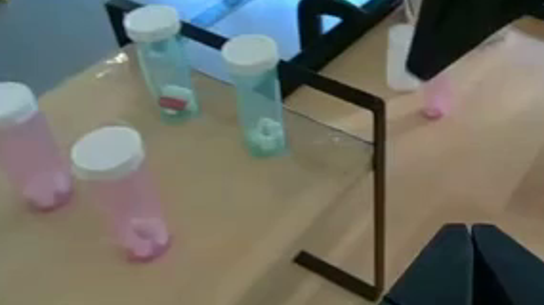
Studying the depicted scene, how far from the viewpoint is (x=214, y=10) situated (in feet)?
8.19

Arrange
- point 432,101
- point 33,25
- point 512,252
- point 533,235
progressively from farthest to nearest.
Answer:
point 33,25, point 432,101, point 533,235, point 512,252

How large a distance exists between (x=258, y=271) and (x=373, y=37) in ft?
1.51

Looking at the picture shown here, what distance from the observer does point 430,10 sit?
260mm

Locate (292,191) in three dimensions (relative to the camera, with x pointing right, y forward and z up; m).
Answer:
(0.012, 0.325, -0.020)

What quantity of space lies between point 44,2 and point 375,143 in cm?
251.3

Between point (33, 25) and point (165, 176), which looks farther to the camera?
point (33, 25)

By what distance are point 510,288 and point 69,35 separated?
98.10 inches

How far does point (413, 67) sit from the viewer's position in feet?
0.89

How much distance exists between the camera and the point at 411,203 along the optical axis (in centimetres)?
50.3

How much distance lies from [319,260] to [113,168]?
239 millimetres

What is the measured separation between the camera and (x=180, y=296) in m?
0.29

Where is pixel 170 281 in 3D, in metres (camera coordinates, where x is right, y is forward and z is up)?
(-0.044, 0.293, -0.058)

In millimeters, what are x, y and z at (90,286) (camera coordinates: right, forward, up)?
(-78, 298, -60)

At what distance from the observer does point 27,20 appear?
99.13 inches

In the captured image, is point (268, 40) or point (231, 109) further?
point (231, 109)

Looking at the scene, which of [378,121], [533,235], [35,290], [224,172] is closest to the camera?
[35,290]

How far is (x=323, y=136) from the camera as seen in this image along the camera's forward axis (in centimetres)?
35.4

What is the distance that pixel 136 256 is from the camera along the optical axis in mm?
302

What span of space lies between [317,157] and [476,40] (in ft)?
0.38

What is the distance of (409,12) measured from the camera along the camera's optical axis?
2.292 feet

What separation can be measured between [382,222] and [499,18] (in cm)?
16.3
